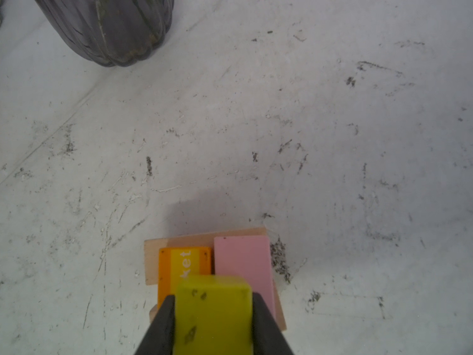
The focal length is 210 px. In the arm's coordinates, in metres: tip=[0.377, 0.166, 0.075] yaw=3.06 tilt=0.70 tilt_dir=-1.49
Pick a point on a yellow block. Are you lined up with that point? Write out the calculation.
Yellow block: pixel (213, 301)
Going straight down, the gripper lands at: (208, 304)
Error right in the picture ≈ 0.004 m
Error up in the picture ≈ 0.005 m
Picture right, in the arm's axes = (cos(yaw), sin(yaw)) = (cos(3.06), sin(3.06)) = (-0.997, 0.082)
Picture up, in the arm's axes = (-sin(yaw), cos(yaw)) = (-0.082, -0.997)
Move = error right × picture right + error up × picture up = 0.004 × (-0.997, 0.082) + 0.005 × (-0.082, -0.997) = (-0.004, -0.005) m
Target = tip + move = (0.377, 0.166) + (-0.004, -0.005) = (0.373, 0.161) m
Length of the move = √((-0.004)² + (-0.005)²) = 0.006 m
Lined up (within 0.02 m)? 0.006 < 0.02, so yes
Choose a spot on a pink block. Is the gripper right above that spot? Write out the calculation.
Pink block: pixel (242, 254)
Going straight down, the gripper lands at: (208, 304)
Error right in the picture ≈ 0.015 m
Error up in the picture ≈ 0.019 m
Picture right, in the arm's axes = (cos(yaw), sin(yaw)) = (cos(3.06), sin(3.06)) = (-0.997, 0.082)
Picture up, in the arm's axes = (-sin(yaw), cos(yaw)) = (-0.082, -0.997)
Move = error right × picture right + error up × picture up = 0.015 × (-0.997, 0.082) + 0.019 × (-0.082, -0.997) = (-0.017, -0.018) m
Target = tip + move = (0.377, 0.166) + (-0.017, -0.018) = (0.360, 0.148) m
Length of the move = √((-0.017)² + (-0.018)²) = 0.025 m
Lined up (within 0.02 m)? 0.025 ≥ 0.02, so no
